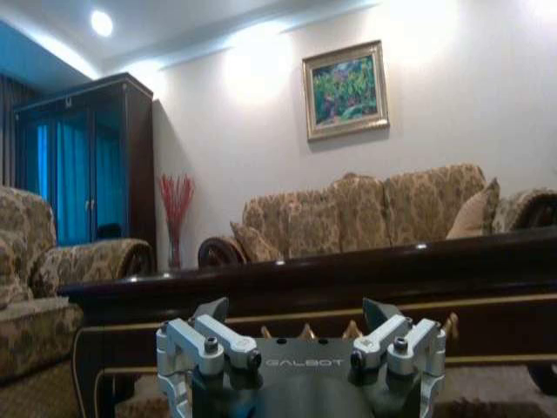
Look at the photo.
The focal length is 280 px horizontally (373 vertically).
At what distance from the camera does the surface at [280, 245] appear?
The depth is 248.0 cm.
